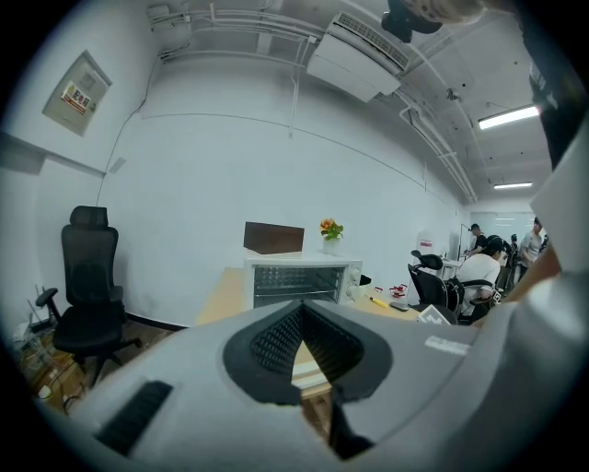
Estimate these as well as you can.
Compare pixel (239, 289) with pixel (314, 196): which one is closer to the camera?
pixel (239, 289)
Compare pixel (282, 226) with pixel (193, 300): which one is closer to the camera?
pixel (282, 226)
Compare pixel (417, 187) with pixel (174, 232): which one is closer to the camera?
pixel (174, 232)
Pixel (321, 109) is how far from the camera? Measure in centimetres. Roughly is fine. Just the number.
131
